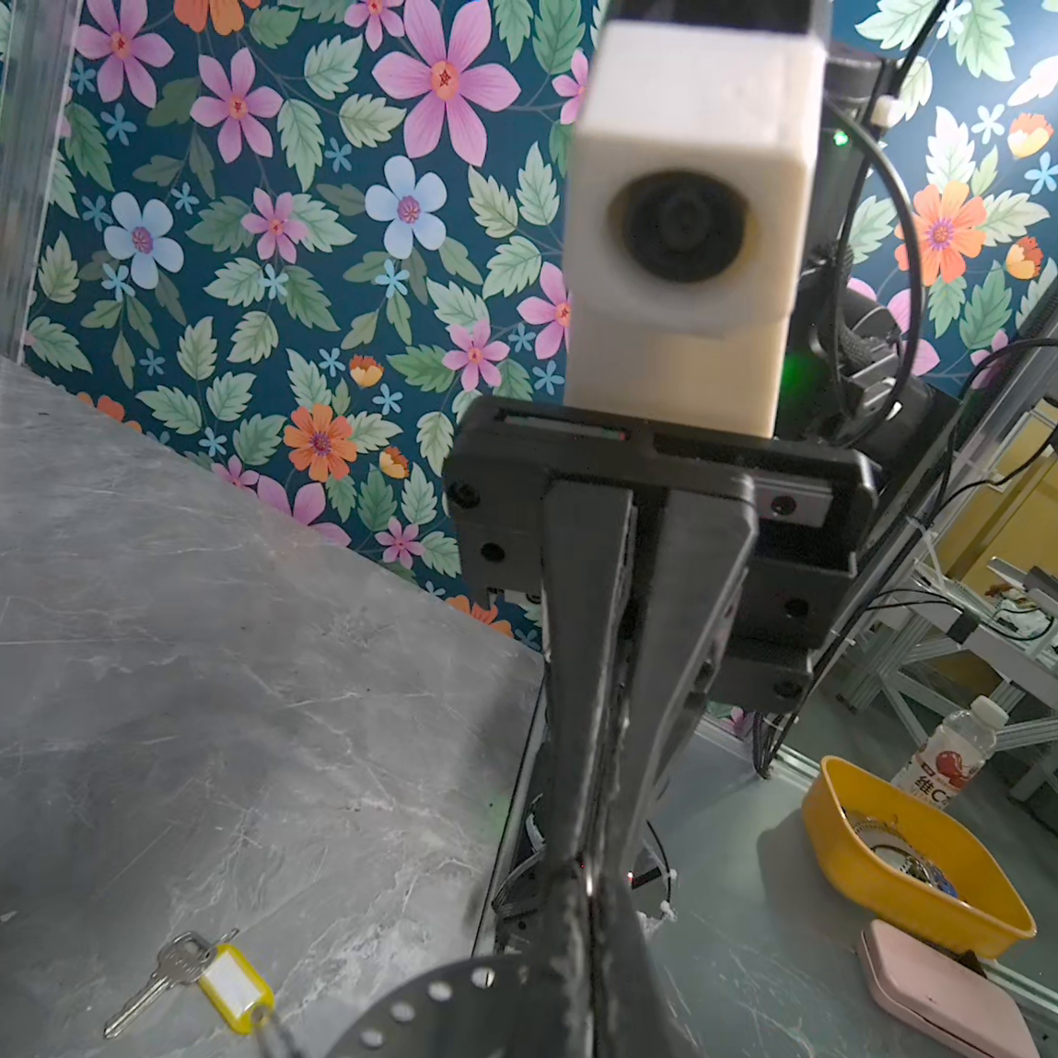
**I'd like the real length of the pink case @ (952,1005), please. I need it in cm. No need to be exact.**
17 cm

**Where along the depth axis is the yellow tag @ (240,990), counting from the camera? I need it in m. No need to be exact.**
0.32 m

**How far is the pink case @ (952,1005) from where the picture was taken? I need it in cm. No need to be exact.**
55 cm

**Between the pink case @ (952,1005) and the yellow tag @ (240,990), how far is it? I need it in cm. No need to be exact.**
58 cm

